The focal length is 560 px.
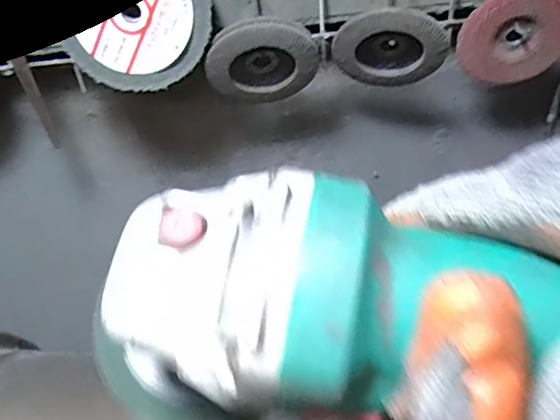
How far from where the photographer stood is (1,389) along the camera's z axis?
12.88 inches

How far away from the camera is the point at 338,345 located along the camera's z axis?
0.145 metres

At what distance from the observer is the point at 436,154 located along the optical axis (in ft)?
1.937

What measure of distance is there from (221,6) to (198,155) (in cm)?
16.5

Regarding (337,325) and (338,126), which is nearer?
(337,325)

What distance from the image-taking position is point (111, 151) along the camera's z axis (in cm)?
57.9

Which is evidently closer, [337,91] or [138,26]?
[138,26]

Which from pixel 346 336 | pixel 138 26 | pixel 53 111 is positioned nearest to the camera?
pixel 346 336

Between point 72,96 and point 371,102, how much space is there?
0.292 meters

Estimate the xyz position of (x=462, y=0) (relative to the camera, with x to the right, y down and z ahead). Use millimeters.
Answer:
(149, -171, 455)

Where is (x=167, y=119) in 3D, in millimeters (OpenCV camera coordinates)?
(-110, -89, 549)

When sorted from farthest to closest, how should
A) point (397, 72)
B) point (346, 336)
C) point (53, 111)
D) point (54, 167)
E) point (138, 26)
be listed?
point (54, 167) → point (53, 111) → point (397, 72) → point (138, 26) → point (346, 336)

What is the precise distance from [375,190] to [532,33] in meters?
0.226

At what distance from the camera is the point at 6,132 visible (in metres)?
0.570

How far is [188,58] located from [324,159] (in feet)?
0.650

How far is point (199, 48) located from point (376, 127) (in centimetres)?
21.5

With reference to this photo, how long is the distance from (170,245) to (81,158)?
1.477 feet

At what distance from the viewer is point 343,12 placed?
0.462 m

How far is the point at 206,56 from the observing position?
447 millimetres

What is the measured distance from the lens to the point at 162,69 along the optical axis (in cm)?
44.5

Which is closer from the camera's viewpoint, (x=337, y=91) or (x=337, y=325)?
(x=337, y=325)

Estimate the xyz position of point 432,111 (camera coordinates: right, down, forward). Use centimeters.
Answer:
(15.3, -9.9, 55.7)

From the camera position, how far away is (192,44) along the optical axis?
438 mm
